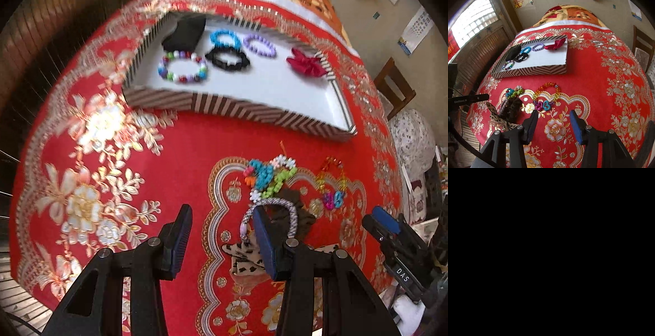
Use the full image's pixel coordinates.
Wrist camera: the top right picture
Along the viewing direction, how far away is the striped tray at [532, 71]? Roughly 0.224 m from the viewpoint.
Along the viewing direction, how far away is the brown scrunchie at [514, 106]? Roughly 0.177 m from the viewpoint.
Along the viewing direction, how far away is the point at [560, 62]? Roughly 0.249 m from the viewpoint.
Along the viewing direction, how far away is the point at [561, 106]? Roughly 0.175 m from the viewpoint.
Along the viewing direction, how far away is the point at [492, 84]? Roughly 0.291 m from the viewpoint.
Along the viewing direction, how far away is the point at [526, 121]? Roughly 0.088 m from the viewpoint.
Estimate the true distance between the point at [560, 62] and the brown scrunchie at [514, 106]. About 0.191 m.
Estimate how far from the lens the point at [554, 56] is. 0.272 m.
